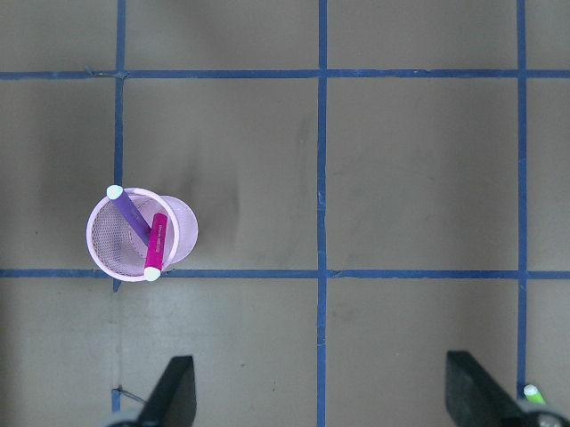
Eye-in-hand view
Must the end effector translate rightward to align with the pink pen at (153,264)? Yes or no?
no

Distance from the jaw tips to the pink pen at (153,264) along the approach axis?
22.9 cm

